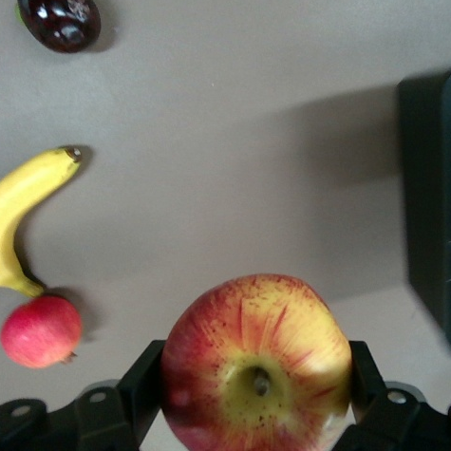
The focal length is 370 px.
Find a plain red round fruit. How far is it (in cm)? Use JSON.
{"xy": [42, 330], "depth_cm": 39.8}
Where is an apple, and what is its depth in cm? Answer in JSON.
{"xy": [258, 362], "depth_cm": 12.3}
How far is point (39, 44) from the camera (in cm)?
34.7
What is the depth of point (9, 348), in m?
0.399
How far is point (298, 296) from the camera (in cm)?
13.2
